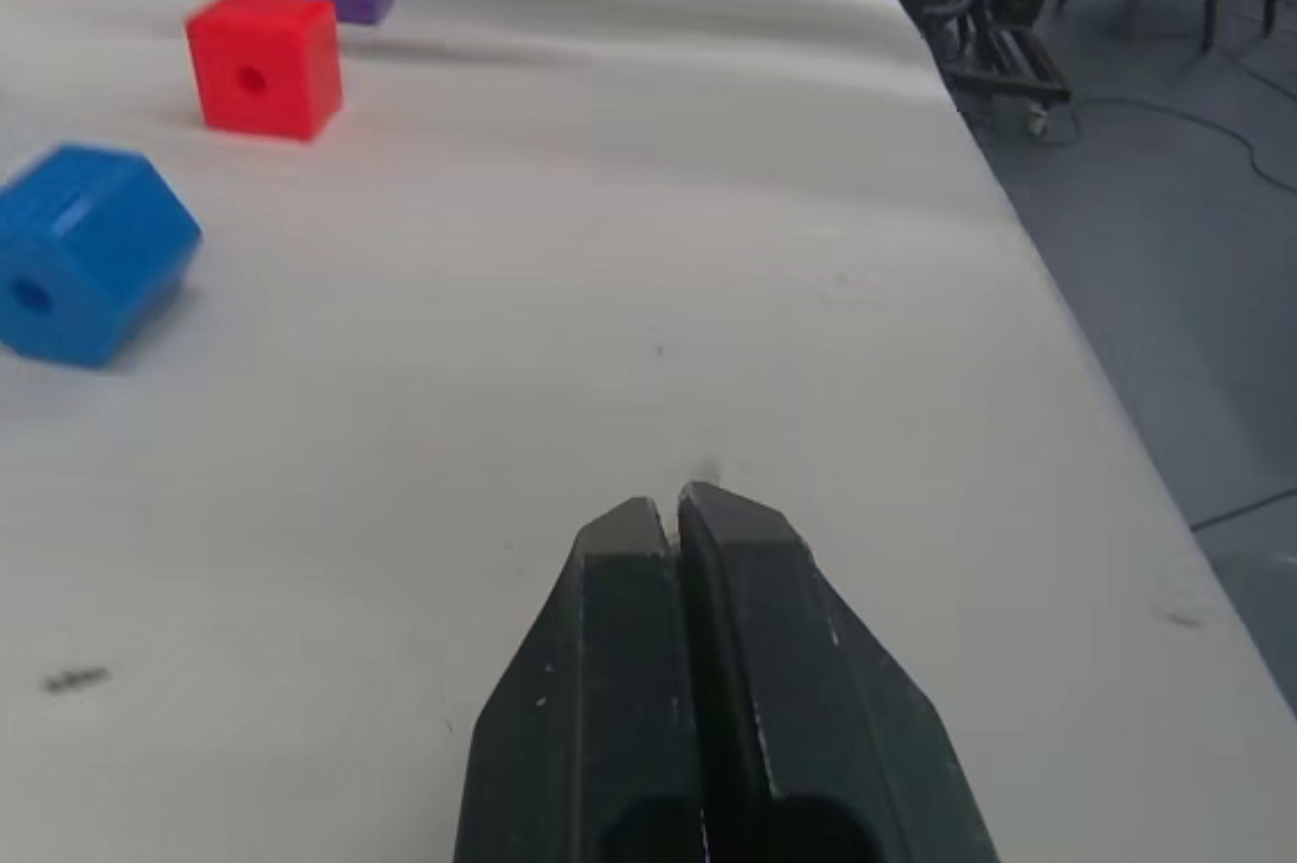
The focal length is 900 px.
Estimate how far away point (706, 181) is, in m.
0.237
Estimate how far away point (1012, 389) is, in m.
0.179
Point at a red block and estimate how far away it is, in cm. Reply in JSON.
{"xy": [263, 46], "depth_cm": 21.9}
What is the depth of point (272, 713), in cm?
11.3
